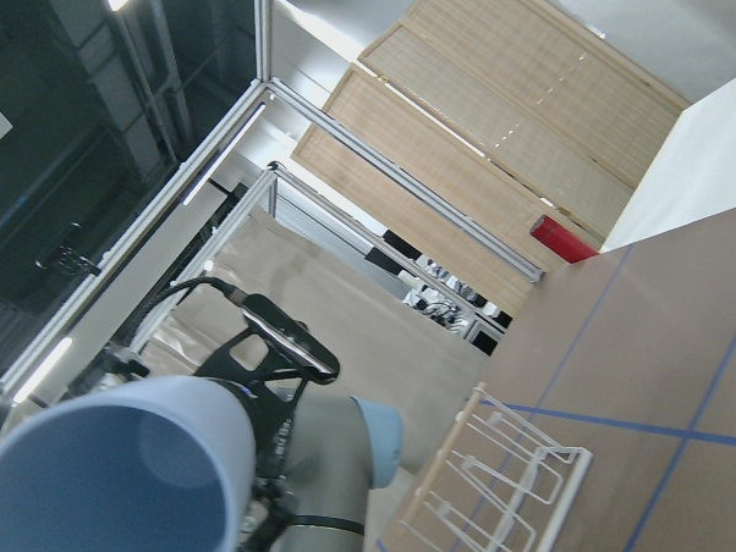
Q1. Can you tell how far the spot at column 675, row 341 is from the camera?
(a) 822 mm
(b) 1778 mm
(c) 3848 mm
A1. a

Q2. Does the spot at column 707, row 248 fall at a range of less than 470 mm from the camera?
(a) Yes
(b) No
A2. b

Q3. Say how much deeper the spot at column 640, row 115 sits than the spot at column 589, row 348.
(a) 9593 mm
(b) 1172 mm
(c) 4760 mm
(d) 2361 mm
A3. b

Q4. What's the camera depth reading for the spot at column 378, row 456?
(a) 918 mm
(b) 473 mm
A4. b

